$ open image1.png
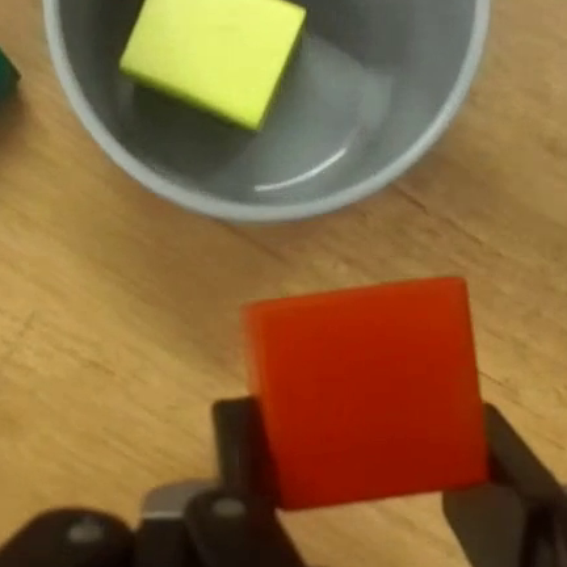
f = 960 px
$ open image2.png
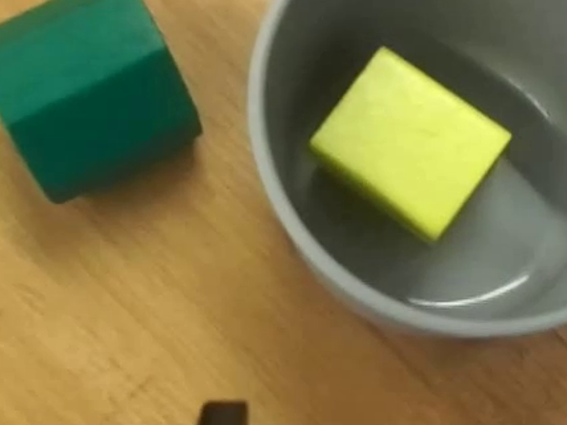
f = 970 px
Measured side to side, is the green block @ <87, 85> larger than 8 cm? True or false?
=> false
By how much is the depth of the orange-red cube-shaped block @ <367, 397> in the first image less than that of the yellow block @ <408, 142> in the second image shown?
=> 5.9 cm
